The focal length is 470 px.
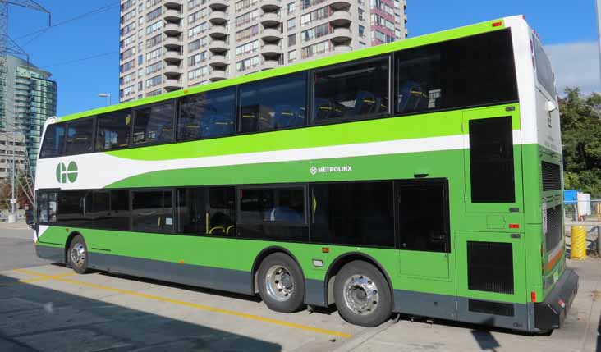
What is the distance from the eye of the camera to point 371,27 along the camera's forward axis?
2608 inches

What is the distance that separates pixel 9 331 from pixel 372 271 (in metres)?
5.51

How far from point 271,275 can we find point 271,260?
26 cm

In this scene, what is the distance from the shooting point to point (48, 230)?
43.9 feet

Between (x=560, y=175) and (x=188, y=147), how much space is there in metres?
6.75

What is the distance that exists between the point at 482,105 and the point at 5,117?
55.8 meters

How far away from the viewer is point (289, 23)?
68125mm

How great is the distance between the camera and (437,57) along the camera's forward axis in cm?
648

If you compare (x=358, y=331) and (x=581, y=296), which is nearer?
(x=358, y=331)

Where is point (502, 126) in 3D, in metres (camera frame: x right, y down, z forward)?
(2.50, -0.61, 5.87)

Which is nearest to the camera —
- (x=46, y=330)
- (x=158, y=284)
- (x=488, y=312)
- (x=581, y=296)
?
(x=488, y=312)

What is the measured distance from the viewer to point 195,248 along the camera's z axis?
30.8 feet

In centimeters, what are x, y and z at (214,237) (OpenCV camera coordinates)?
(-165, 118, 906)

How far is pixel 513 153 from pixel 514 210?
702mm

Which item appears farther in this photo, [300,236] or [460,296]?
[300,236]

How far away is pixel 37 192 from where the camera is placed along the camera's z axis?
13.8 m

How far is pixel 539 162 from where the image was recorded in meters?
5.75

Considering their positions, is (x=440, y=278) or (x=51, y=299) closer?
(x=440, y=278)

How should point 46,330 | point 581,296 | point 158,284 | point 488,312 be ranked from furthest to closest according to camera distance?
point 158,284 → point 581,296 → point 46,330 → point 488,312

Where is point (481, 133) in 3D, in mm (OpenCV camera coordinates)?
(2304, -543, 6008)

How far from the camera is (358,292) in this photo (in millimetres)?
7109

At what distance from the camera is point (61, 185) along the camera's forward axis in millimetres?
12852

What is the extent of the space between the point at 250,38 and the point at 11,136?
38.4 m
